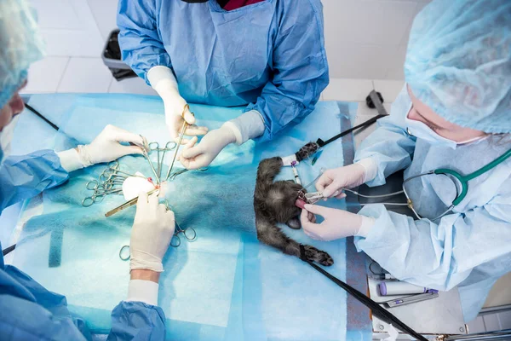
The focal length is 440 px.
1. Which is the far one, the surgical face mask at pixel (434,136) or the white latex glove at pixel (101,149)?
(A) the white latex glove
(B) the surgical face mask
(A) the white latex glove
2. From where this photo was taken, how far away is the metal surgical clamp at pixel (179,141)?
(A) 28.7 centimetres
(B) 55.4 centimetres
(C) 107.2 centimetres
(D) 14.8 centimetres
(C) 107.2 centimetres
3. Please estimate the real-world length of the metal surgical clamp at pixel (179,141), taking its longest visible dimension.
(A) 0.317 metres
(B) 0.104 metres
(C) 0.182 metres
(C) 0.182 metres
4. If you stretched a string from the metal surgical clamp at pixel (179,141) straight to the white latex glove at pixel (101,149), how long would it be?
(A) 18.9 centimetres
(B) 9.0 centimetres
(A) 18.9 centimetres
